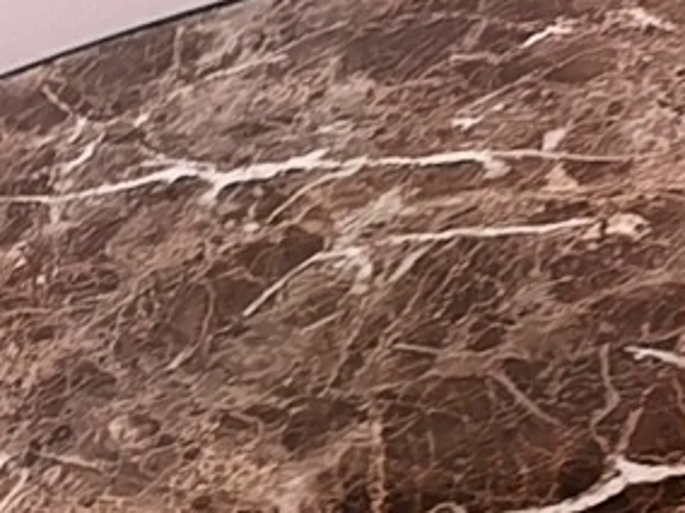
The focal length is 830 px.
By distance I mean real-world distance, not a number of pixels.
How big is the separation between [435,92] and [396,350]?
0.454 feet

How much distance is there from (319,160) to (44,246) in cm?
14.8

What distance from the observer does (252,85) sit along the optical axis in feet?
1.405

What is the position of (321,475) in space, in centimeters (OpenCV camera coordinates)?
(-0.8, 7.9, 29.0)

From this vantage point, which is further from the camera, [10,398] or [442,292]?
[10,398]

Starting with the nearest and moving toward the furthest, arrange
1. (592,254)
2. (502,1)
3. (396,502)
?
(396,502) → (592,254) → (502,1)

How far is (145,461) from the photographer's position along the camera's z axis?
31.5cm

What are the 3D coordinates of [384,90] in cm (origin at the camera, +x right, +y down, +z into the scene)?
(2.0, -8.1, 39.7)

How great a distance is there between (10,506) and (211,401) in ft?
0.331

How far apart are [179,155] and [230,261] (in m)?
0.081

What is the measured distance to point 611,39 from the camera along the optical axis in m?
0.376

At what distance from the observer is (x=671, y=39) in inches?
14.38

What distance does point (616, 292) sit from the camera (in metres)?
0.298

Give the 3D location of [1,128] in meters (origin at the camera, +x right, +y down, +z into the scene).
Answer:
(-0.212, -0.081, 0.481)

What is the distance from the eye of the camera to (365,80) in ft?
1.327

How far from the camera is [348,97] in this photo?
40.1 centimetres

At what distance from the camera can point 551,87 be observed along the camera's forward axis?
0.368 m

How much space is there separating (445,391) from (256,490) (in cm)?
7.8

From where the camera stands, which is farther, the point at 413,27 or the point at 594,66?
the point at 413,27

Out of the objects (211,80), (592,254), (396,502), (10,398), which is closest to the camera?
(396,502)

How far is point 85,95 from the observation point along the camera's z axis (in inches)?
18.60

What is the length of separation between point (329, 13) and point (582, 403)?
10.60 inches

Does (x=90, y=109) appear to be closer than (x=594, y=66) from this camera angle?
No
